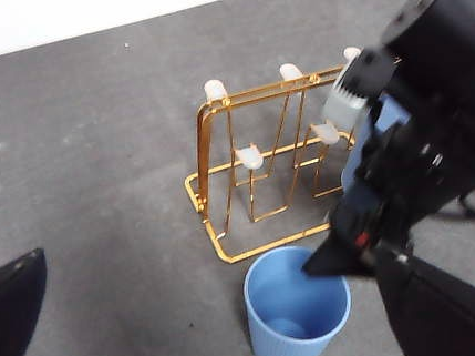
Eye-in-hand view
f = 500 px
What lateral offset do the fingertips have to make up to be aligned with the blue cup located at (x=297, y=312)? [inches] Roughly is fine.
Right by 3 in.

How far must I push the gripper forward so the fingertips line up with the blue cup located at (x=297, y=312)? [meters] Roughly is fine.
0.28 m.

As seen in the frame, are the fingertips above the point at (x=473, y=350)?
Yes.

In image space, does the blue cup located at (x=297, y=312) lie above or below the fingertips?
Below.

